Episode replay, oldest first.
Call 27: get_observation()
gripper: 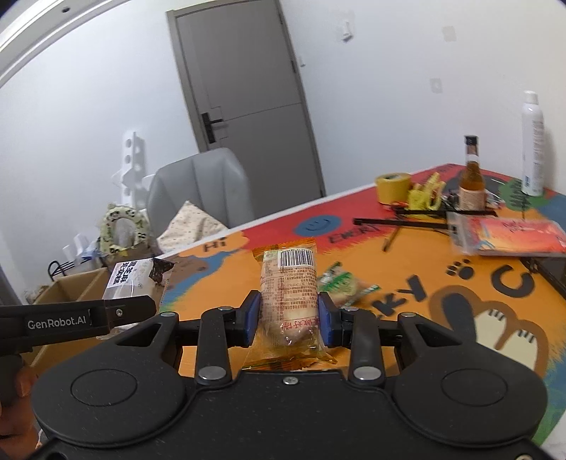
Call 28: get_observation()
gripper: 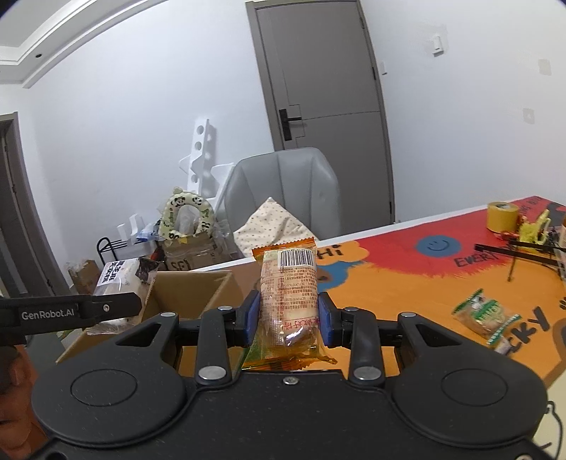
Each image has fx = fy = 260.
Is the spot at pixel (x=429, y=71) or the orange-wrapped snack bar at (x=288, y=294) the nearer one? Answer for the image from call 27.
The orange-wrapped snack bar at (x=288, y=294).
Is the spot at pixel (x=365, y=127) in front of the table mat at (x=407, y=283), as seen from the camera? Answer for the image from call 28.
No.
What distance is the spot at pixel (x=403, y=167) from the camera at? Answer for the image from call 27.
42.7 inches.
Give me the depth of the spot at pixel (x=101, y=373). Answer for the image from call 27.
1.8 inches.
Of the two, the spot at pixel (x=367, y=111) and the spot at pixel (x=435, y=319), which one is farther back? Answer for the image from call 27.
The spot at pixel (x=367, y=111).
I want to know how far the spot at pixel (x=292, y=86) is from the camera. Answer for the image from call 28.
67.0 inches.
